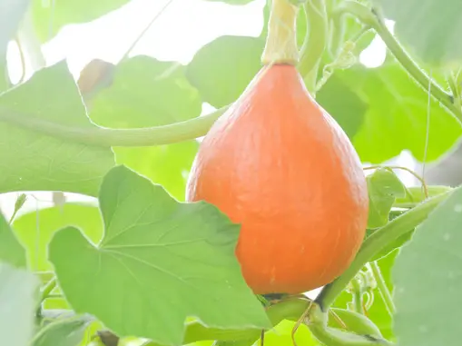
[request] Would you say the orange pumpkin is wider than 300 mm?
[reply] nope
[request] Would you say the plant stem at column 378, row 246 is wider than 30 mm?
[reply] nope
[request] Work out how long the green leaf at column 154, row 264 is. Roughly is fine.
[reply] roughly 168 mm
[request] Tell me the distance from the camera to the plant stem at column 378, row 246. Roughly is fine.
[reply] roughly 870 mm
